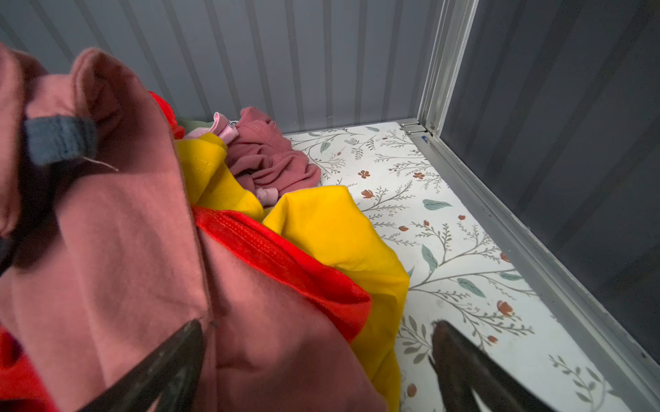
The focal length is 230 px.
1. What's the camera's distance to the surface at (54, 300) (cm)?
Roughly 9.3 cm.
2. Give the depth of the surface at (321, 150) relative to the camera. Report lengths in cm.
Depth: 38.1 cm.
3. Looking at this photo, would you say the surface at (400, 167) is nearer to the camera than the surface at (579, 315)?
No
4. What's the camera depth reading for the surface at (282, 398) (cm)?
The depth is 9.6 cm.
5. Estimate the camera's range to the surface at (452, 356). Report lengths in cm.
Close to 8.4 cm.
